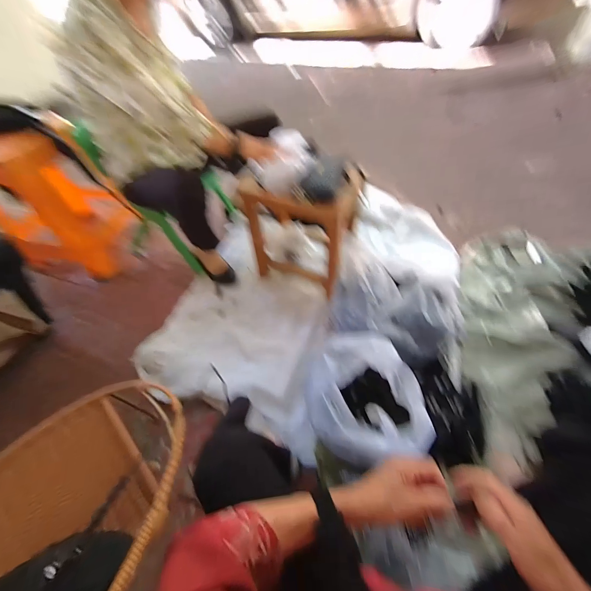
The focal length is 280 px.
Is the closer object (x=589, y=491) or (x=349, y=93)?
(x=589, y=491)

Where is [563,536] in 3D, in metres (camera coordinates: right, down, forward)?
(0.489, 0.438, 0.506)

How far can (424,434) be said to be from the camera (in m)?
0.60

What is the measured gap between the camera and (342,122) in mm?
1873

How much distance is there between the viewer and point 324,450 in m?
0.69

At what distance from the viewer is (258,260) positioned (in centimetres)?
101.6

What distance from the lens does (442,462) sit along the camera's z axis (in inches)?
26.21

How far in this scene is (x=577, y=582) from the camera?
10.39 inches

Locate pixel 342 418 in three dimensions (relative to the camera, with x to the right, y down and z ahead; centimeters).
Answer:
(10.6, 27.7, 62.5)

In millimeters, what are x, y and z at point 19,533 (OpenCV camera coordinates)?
(-449, 387, 451)

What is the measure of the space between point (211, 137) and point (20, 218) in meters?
0.91

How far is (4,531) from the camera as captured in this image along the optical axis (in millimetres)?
448

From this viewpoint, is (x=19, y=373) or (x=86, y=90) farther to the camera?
(x=19, y=373)

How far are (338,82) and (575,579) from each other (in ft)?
9.10

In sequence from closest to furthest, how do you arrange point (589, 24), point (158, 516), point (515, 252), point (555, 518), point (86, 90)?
point (158, 516) → point (555, 518) → point (86, 90) → point (515, 252) → point (589, 24)

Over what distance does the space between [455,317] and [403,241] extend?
18.02 inches

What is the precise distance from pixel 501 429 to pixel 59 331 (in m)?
1.36

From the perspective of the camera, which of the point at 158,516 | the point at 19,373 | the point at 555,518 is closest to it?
the point at 158,516

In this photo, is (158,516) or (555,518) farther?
(555,518)

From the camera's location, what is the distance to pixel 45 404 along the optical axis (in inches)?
34.44

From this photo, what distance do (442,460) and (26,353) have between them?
4.056 ft

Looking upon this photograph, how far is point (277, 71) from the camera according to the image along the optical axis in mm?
2287

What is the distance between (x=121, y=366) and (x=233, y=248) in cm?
63.9
